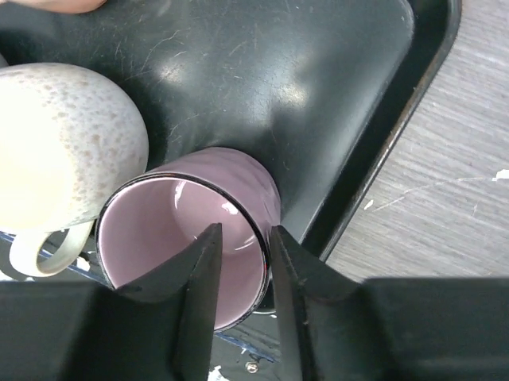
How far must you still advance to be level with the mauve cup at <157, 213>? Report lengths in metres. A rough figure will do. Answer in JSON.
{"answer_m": 0.04}

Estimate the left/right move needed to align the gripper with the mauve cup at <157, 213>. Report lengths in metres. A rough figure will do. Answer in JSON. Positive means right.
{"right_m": -0.06}

